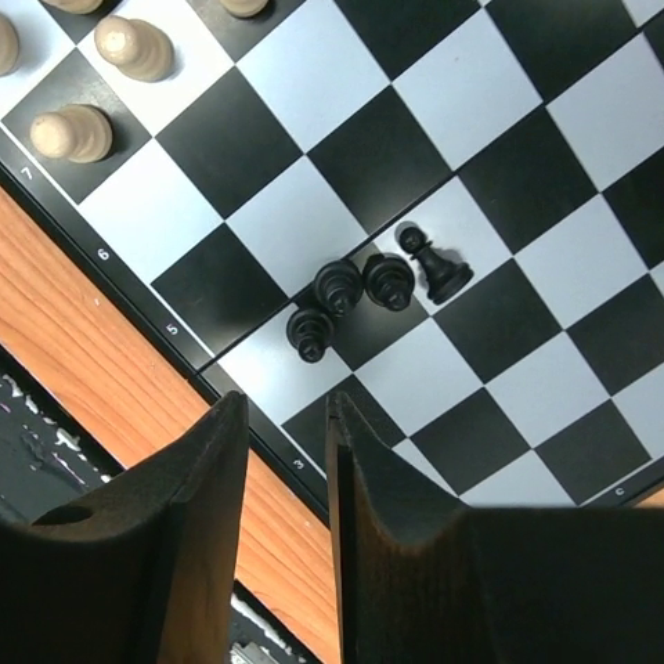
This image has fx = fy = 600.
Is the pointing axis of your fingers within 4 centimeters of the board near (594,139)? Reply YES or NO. NO
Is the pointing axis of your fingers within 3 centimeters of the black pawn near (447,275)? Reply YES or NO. NO
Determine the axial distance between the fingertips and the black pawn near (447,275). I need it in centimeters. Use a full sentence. Looking down the gripper's axis, the fingertips are behind the black pawn near (447,275) by 4.3 centimeters.
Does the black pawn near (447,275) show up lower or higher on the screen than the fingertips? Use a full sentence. The black pawn near (447,275) is higher in the image.
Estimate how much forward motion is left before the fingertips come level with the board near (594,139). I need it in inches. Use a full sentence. The axial distance from the jaws to the board near (594,139) is 2.9 inches.
